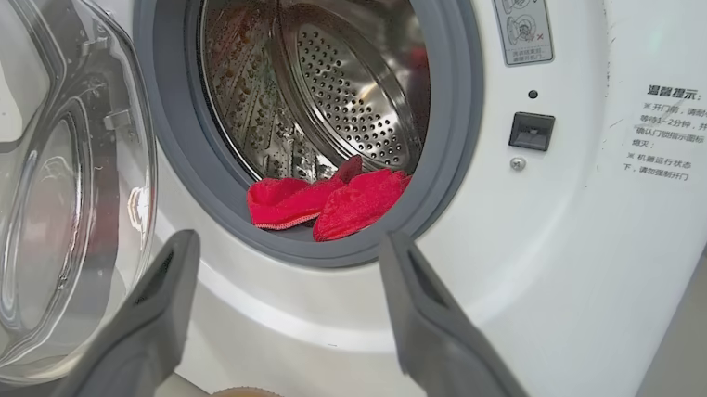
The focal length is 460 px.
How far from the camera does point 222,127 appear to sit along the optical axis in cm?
52.9

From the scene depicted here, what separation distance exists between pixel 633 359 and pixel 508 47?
206 mm

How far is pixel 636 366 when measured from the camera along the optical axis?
30.7 centimetres

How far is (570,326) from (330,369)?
23.1 cm

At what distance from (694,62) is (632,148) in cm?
4.7

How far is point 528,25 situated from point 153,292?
260 mm

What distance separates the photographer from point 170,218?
0.51 metres

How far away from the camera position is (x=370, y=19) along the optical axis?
0.67m

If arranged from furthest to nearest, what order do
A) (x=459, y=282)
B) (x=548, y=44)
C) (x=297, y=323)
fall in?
(x=297, y=323) > (x=459, y=282) > (x=548, y=44)

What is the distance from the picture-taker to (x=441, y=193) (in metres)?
0.34

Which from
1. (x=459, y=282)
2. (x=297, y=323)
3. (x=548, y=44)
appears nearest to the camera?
(x=548, y=44)

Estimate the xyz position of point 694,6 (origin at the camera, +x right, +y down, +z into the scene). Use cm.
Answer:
(15.0, -8.6, 22.5)

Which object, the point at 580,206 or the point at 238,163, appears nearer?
the point at 580,206

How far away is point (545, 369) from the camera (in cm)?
33.8

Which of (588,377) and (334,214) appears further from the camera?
(334,214)

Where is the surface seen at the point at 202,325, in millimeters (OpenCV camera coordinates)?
(-187, 159, 543)

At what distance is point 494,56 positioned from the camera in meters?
0.29

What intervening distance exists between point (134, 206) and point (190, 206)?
0.511ft

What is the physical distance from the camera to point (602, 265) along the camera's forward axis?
291 mm

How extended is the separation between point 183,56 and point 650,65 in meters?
0.40

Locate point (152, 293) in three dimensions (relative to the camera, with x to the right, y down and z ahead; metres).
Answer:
(-0.039, 0.018, 0.082)

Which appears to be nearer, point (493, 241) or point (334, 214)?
point (493, 241)

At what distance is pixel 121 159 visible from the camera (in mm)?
317
